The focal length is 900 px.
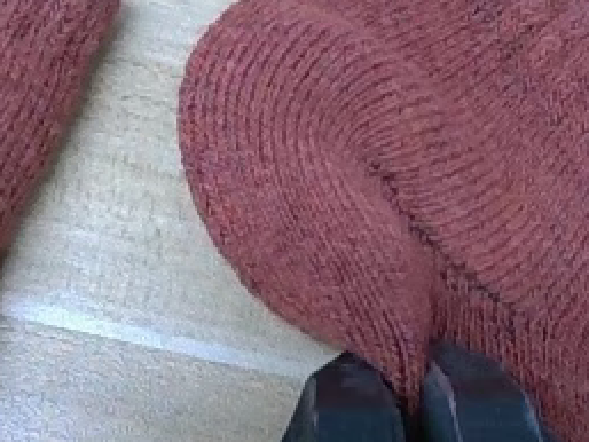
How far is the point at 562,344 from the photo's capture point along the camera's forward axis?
0.333 ft

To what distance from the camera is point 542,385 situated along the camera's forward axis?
0.325 ft

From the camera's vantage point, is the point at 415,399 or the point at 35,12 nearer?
the point at 415,399

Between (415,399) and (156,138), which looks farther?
(156,138)

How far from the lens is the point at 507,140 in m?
0.112

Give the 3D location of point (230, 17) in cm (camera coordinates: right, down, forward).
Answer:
(-0.7, -2.4, 10.8)

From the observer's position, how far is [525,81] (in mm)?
116

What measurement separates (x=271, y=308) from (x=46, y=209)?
0.110ft

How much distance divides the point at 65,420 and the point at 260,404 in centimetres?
2.3

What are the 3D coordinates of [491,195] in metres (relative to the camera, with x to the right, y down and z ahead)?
(0.024, -0.003, 0.109)

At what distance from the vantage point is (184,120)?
0.104 meters

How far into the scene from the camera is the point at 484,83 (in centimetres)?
11.4

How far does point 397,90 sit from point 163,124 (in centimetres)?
3.0

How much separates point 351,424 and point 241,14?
5.5 cm

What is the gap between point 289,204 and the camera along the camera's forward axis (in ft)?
0.309

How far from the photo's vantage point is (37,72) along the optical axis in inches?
4.51

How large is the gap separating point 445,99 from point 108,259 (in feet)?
0.150

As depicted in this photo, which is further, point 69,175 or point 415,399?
point 69,175

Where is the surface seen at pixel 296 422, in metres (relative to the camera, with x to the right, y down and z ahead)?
(0.000, 0.018, 0.079)

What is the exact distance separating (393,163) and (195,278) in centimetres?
2.8

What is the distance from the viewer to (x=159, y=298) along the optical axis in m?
0.109
